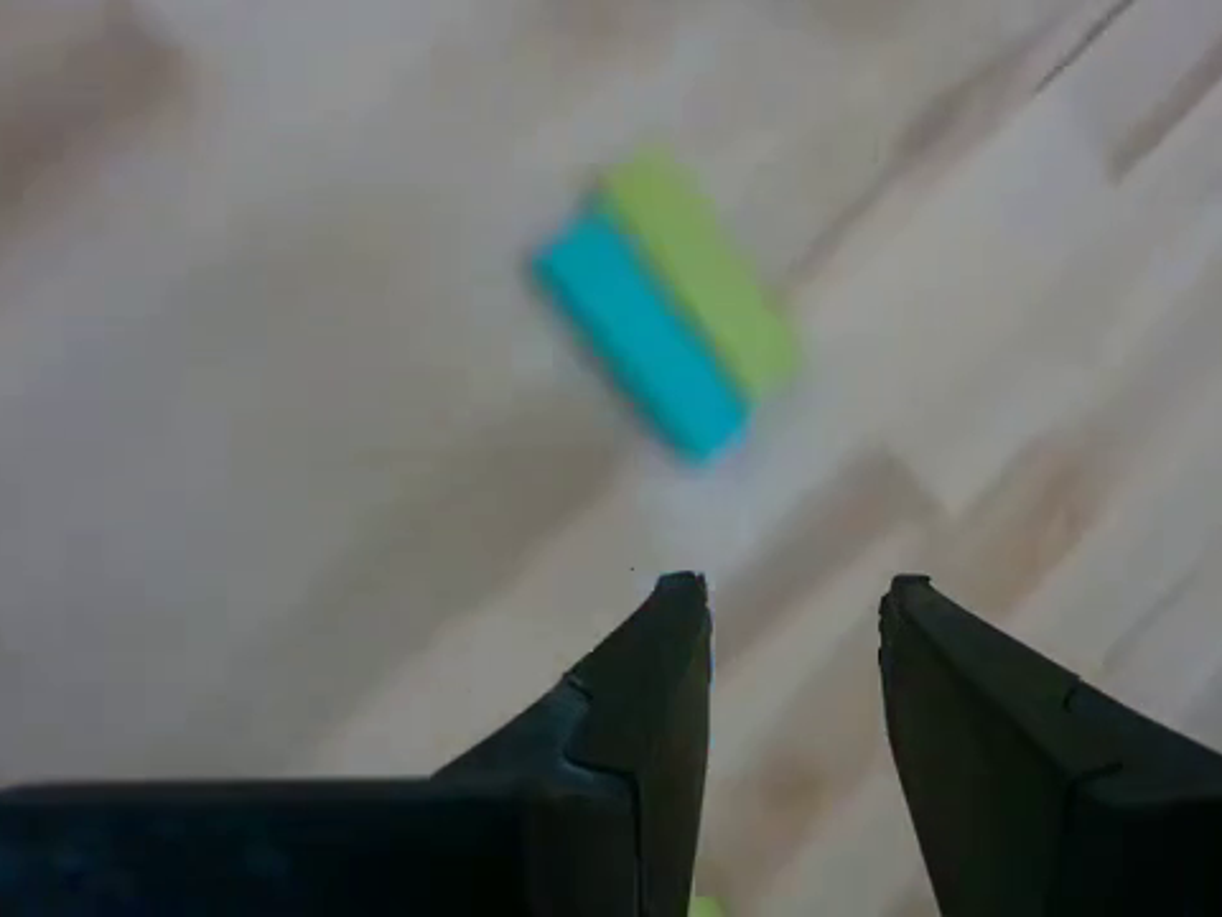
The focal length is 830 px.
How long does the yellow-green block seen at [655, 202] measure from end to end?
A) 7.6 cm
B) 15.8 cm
A

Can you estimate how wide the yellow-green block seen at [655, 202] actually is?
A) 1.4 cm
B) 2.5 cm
B

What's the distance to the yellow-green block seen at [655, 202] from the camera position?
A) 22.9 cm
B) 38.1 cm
A

